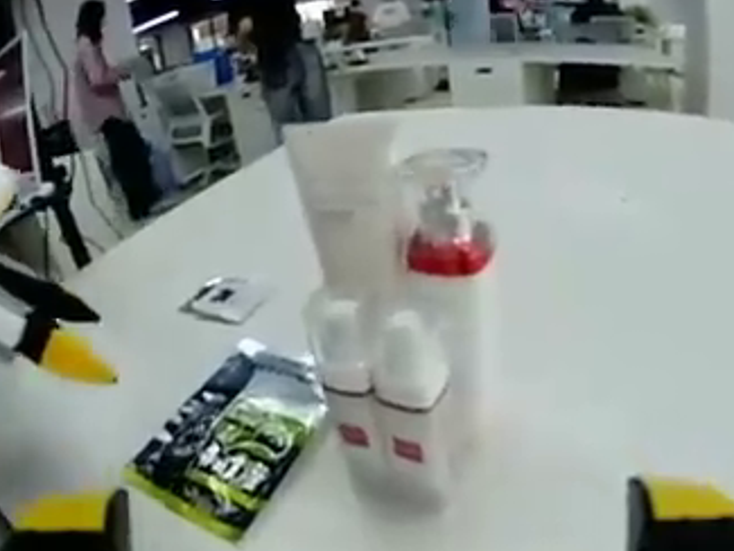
how far away is the point at column 154, row 46 from the camera in this shot

461.3cm

the camera and the point at column 190, row 373 more than 74cm apart? Return a boolean.

false

How far off is the point at column 116, row 351 from whoever took this picture?

41.8cm

Is the point at column 534, row 294 more remote from the camera than the point at column 669, row 335? Return a boolean.

true

Depth-wise, the point at column 466, row 387 or the point at column 172, row 82: which comes first?

the point at column 466, row 387

Roughly how far is the point at column 116, row 351 from the point at column 466, row 387 in the actual scene?

35.0cm

